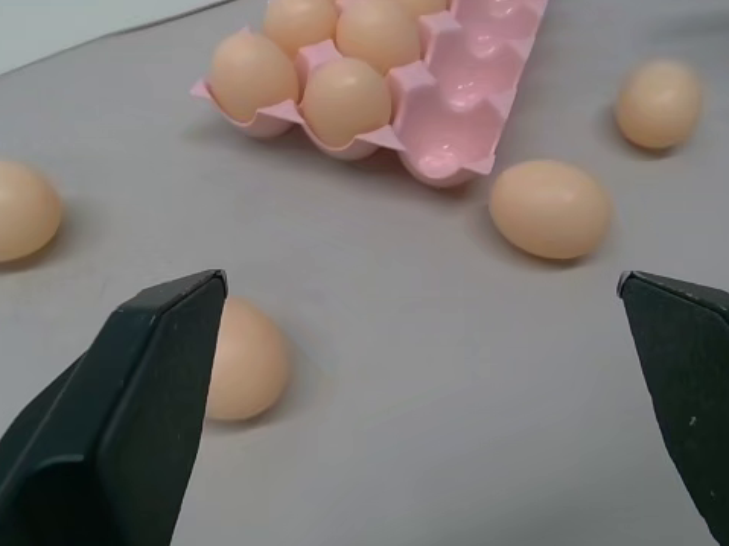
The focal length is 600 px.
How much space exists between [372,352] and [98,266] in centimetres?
11.1

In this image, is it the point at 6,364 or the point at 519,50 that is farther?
the point at 519,50

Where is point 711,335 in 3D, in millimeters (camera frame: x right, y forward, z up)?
(46, 78, -8)

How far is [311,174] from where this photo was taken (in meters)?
0.268

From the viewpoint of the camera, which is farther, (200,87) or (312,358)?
(200,87)

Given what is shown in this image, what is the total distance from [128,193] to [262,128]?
0.210 ft

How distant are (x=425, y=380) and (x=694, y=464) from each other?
0.124 m

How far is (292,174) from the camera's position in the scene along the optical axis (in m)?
0.267

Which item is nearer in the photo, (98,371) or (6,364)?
(98,371)

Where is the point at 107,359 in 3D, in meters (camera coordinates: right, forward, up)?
(-0.029, 0.068, -0.010)

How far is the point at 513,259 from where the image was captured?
0.239 metres

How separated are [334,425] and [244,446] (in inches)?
1.12

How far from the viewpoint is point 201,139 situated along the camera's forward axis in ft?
0.920

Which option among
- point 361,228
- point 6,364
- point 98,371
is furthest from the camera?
point 361,228

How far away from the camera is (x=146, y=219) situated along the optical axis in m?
0.246

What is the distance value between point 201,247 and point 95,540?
183 mm

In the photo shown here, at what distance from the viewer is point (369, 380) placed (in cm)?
20.3

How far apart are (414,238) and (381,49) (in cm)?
9.1

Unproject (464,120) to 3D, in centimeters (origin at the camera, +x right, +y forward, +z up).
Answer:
(4.4, 26.2, 6.7)

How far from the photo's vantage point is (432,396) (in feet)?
0.653

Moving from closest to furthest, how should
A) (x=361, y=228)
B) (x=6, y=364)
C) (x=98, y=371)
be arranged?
1. (x=98, y=371)
2. (x=6, y=364)
3. (x=361, y=228)

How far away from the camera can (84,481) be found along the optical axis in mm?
59

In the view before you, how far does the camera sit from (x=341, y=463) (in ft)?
0.603
